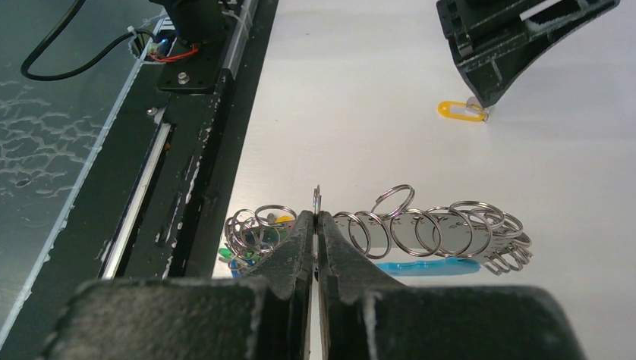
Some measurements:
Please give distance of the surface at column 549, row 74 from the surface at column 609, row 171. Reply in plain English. Measured in 3D, the distance from the surface at column 549, row 74 to the surface at column 609, row 171 is 12.7 cm.
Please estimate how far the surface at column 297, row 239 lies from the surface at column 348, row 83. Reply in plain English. The straight-line distance between the surface at column 297, row 239 and the surface at column 348, row 83 is 30.7 cm.
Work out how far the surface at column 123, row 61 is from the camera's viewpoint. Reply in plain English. The range from the camera to the surface at column 123, row 61 is 42.5 cm.
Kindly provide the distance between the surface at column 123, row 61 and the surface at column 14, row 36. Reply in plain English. The segment joining the surface at column 123, row 61 and the surface at column 14, row 36 has a length of 19.2 cm.
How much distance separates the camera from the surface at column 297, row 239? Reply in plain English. The distance from the camera to the surface at column 297, row 239 is 10.6 cm.
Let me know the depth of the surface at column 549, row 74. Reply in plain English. The distance between the lens and the surface at column 549, row 74 is 36.1 cm.
